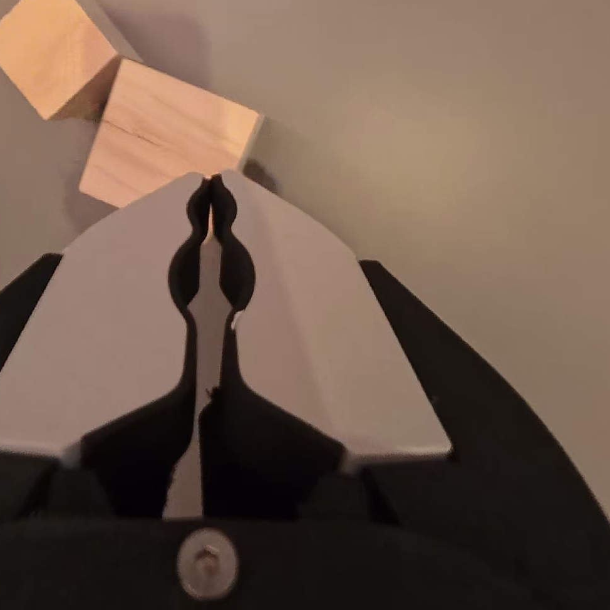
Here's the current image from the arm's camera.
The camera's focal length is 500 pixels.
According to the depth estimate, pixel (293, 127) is 21 cm from the camera.
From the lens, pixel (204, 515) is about 28 cm away.
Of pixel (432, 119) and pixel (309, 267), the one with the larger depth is pixel (432, 119).
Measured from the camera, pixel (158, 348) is 8 cm away.
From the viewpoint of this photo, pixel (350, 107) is 21 cm away.
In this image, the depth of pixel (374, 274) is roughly 10 cm.
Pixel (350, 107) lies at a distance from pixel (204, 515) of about 21 cm.
